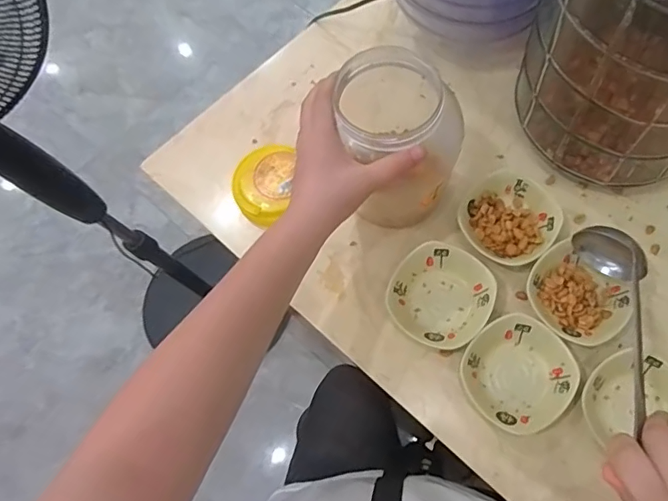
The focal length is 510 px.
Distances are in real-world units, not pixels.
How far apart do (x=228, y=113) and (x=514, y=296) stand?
15.51 inches

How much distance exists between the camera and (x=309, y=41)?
0.64 meters

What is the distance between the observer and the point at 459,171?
57.5 cm

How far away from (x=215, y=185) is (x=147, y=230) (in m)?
0.97

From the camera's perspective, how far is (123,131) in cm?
163.1

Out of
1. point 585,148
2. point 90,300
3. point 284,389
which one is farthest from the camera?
point 90,300

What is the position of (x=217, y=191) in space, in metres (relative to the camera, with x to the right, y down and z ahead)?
(-0.126, -0.067, 0.604)

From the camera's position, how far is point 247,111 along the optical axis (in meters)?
0.63

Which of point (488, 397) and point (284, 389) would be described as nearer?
point (488, 397)

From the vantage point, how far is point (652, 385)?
446 millimetres

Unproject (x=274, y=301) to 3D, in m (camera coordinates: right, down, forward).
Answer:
(-0.041, 0.038, 0.395)

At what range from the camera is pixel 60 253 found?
1.49 meters

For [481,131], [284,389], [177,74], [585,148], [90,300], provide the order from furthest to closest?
[177,74] → [90,300] → [284,389] → [481,131] → [585,148]

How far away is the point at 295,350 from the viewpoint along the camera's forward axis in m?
1.29

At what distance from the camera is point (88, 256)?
147.5 cm

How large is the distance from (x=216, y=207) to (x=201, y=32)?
127.3 cm

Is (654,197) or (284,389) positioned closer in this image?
(654,197)

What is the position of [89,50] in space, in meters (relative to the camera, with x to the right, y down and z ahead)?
(-0.718, -0.604, 1.679)

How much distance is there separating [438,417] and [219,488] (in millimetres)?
928

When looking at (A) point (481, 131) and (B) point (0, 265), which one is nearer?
(A) point (481, 131)

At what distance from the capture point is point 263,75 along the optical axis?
2.093ft

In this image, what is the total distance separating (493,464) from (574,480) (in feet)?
0.26

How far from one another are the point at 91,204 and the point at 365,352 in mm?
562
